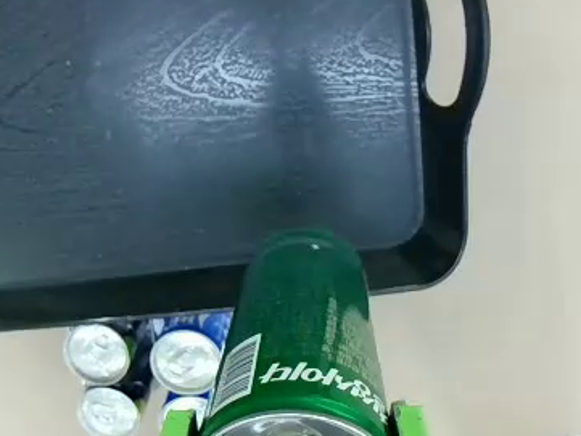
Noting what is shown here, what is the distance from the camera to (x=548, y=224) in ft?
1.723

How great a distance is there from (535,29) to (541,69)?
3.7 cm

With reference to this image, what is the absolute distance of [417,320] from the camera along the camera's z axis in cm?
54.7

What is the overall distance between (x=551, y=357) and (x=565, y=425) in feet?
0.319

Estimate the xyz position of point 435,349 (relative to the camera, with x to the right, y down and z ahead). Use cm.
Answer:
(14.3, 12.9, 55.5)

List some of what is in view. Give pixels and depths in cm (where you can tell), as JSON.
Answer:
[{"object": "green can", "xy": [293, 385], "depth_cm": 12.4}, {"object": "tray", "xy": [131, 78]}]

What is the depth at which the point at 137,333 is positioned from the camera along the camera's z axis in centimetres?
42.7

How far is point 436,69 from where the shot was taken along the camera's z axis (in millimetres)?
491

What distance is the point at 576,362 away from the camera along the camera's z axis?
56.2cm

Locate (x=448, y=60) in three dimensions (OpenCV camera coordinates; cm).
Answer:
(13.7, -13.9, 48.9)

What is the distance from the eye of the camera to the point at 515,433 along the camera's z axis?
0.583 metres

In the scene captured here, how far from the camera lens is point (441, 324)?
548 mm

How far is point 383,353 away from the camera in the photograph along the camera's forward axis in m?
0.556
